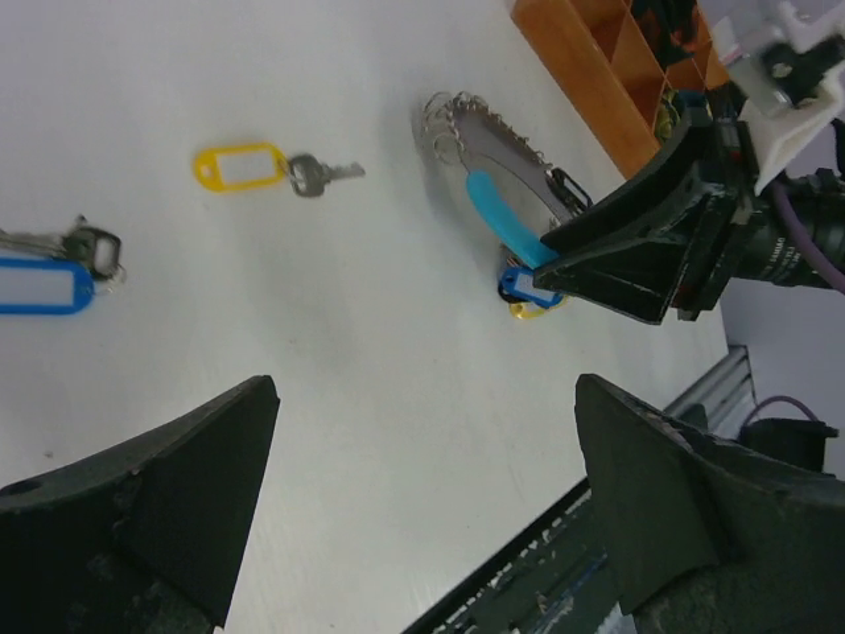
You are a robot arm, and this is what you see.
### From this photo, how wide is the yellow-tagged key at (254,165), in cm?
2.3 centimetres

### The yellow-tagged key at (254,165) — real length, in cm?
4.8 centimetres

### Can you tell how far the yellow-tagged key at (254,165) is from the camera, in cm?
27.2 centimetres

